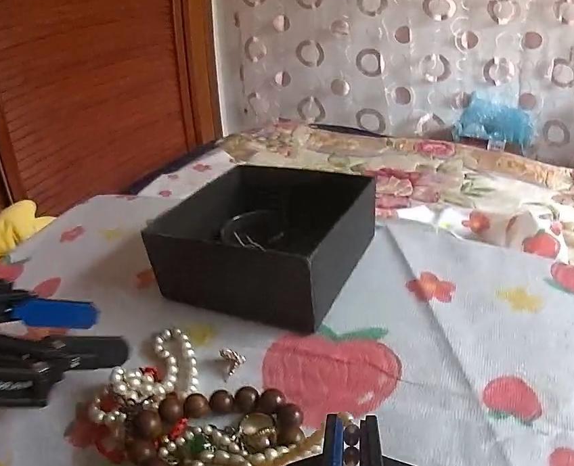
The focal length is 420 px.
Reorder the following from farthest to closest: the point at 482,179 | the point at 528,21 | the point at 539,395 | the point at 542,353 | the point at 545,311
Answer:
the point at 528,21, the point at 482,179, the point at 545,311, the point at 542,353, the point at 539,395

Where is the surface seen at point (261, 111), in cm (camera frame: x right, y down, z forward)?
(-16.0, -70.7, 234.2)

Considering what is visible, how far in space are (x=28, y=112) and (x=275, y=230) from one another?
0.844 metres

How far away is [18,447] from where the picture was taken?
0.625 feet

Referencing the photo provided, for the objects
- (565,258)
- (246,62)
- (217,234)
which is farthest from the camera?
(246,62)

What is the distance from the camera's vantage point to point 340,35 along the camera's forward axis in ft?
6.416

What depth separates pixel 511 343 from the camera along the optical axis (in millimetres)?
224

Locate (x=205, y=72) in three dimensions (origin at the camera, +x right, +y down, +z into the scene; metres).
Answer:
(-0.477, -0.921, 2.221)

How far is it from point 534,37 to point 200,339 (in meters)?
2.021

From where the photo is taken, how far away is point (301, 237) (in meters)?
0.346

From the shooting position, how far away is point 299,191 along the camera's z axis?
0.349m

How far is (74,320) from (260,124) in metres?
2.246

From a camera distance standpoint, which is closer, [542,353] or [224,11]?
[542,353]

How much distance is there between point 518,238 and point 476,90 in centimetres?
140.7

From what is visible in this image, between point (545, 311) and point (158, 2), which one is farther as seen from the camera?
point (158, 2)

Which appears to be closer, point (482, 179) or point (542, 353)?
point (542, 353)

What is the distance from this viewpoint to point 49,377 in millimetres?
158

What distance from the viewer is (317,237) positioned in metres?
0.343

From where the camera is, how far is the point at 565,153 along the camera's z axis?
1679mm

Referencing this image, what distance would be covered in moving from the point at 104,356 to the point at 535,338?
0.259 m

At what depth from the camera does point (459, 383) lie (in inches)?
7.95

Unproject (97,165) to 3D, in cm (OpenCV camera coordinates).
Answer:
(-53.2, -21.1, 108.0)

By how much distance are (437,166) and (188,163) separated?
0.749m
